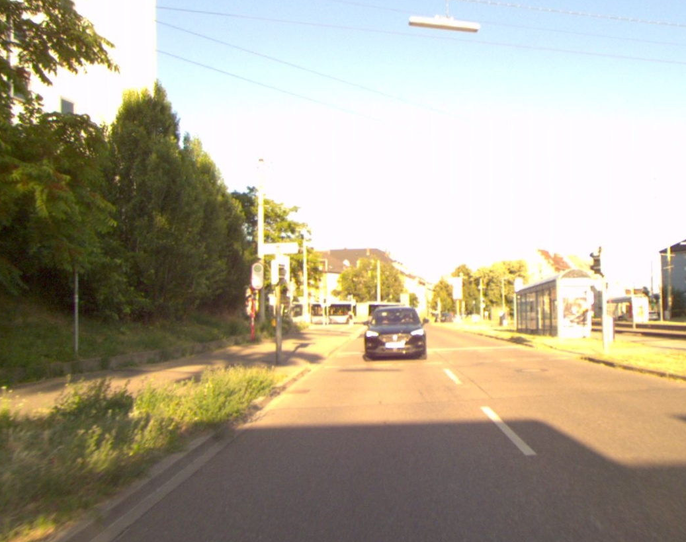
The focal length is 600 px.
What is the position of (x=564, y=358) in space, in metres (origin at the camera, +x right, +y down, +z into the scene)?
(6.74, 2.65, 17.38)

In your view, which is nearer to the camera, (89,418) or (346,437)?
(89,418)

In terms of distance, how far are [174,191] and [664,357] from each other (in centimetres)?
1661

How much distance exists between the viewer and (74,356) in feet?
43.9

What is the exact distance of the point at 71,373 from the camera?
13.3 m

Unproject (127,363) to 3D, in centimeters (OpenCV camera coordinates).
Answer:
(-519, 231, 1521)

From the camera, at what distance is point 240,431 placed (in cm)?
854

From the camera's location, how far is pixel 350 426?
28.1 feet

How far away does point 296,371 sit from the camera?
15.3 metres

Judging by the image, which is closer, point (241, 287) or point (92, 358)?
point (92, 358)

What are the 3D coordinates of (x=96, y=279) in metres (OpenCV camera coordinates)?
(-6.66, 0.31, 17.34)

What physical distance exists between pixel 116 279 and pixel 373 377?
8425mm

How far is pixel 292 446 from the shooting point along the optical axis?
7.49m

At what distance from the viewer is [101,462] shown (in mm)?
5938

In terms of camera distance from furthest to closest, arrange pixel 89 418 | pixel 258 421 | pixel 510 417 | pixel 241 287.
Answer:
pixel 241 287
pixel 258 421
pixel 510 417
pixel 89 418

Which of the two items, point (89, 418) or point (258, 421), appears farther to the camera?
point (258, 421)

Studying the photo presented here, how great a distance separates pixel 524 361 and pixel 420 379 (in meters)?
4.76

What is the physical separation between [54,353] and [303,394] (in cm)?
554

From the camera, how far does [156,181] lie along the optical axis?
2121cm

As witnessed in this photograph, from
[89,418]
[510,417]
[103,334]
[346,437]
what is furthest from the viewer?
[103,334]

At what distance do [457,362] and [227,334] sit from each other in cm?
1116

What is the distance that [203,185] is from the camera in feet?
81.3

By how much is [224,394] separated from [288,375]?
579cm
